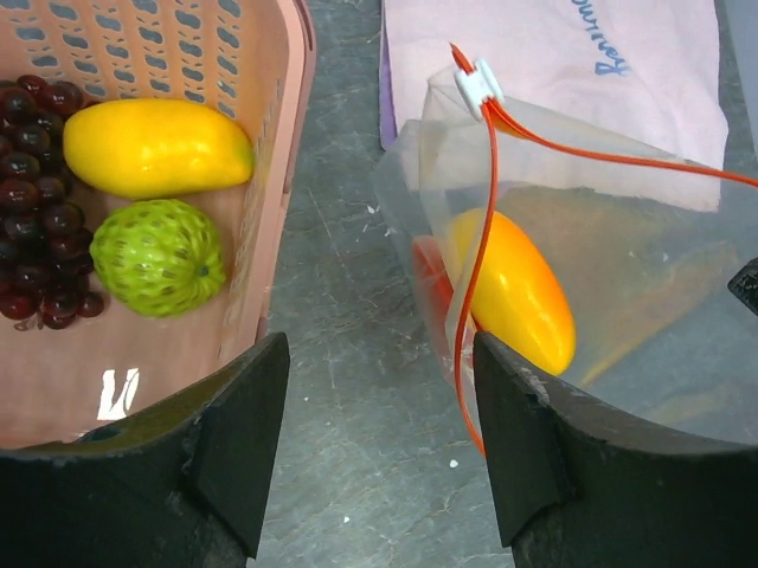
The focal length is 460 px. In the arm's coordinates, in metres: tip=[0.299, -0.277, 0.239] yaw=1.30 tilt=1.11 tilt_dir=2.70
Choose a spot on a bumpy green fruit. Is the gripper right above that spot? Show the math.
Bumpy green fruit: at (156, 249)
Where the gripper would land: (289, 363)
Offset right in the picture ≈ -0.087 m
Offset up in the picture ≈ 0.061 m
Picture right, in the arm's axes = (cos(yaw), sin(yaw)) = (cos(1.30), sin(1.30)) = (0.267, 0.964)
Picture up, in the arm's axes = (-sin(yaw), cos(yaw)) = (-0.964, 0.267)
Move = offset right × picture right + offset up × picture up = -0.087 × (0.267, 0.964) + 0.061 × (-0.964, 0.267) = (-0.082, -0.068) m
New position = tip + move = (0.299, -0.277) + (-0.082, -0.068) = (0.217, -0.345) m
Length of the move = √((-0.082)² + (-0.068)²) = 0.107 m
Lined up (within 0.02 m)? 0.107 ≥ 0.02, so no
